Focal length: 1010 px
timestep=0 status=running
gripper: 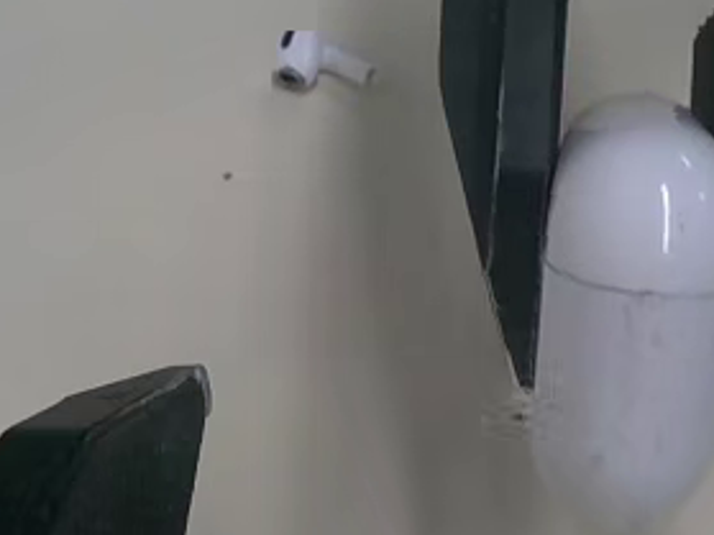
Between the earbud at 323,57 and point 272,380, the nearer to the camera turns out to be point 272,380.
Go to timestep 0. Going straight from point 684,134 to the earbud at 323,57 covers 19.1 cm.
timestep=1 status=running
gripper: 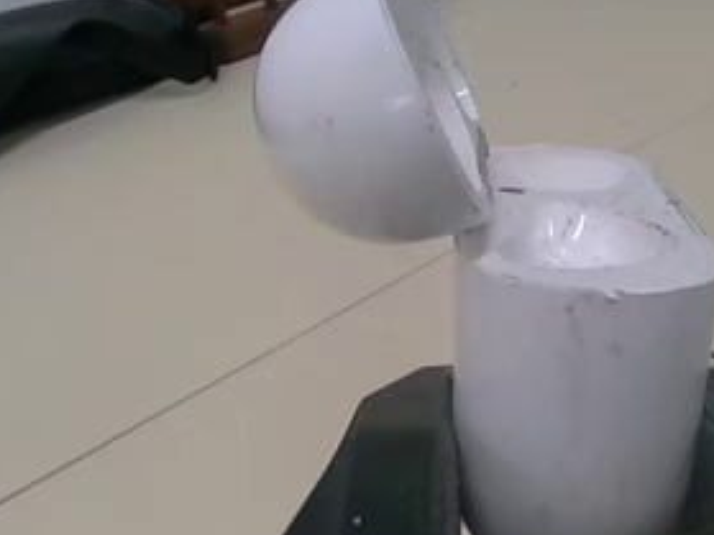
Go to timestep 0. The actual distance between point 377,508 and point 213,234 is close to 8.9 cm.
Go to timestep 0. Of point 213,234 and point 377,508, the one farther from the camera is point 213,234.
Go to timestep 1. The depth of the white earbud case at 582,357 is 7.1 cm.
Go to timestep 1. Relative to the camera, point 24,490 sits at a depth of 26.8 cm.
